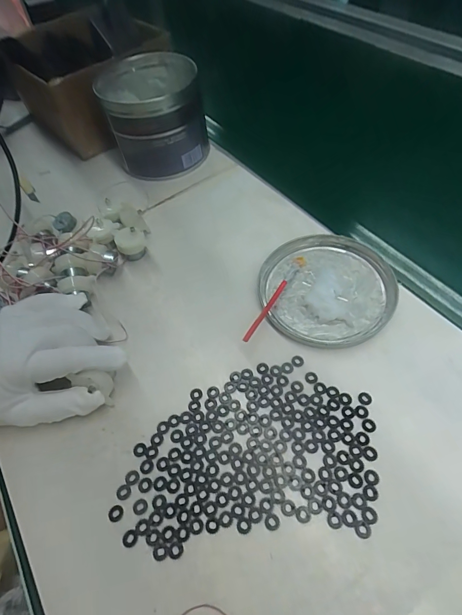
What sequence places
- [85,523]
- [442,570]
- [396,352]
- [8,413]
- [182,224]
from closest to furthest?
[442,570], [85,523], [8,413], [396,352], [182,224]

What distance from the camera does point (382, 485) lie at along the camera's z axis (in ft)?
0.834

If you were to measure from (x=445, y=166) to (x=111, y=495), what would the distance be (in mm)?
926

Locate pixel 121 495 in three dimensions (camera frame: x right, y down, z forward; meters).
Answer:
(-0.082, 0.140, 0.262)

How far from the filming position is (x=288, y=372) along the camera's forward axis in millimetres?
308

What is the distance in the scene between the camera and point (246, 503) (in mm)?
255

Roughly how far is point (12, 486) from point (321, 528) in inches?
9.20

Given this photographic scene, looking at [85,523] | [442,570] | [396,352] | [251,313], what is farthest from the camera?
[251,313]

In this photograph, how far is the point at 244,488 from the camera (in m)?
0.261

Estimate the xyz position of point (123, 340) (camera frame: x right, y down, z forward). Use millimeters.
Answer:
(-103, 31, 338)

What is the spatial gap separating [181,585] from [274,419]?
127 mm

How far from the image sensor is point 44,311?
30.0 centimetres

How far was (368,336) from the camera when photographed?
321 millimetres

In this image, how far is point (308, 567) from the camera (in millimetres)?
230

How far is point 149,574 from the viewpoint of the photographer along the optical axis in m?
0.234

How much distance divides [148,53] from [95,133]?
5.03 inches

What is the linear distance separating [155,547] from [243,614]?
0.069m

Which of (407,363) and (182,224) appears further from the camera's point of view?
(182,224)

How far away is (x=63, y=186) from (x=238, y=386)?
389mm

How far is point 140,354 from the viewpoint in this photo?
0.331 meters

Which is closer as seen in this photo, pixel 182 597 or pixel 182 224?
pixel 182 597

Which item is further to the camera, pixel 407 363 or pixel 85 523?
pixel 407 363

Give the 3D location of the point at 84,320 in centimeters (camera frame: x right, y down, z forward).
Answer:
(-13.2, 1.2, 31.6)
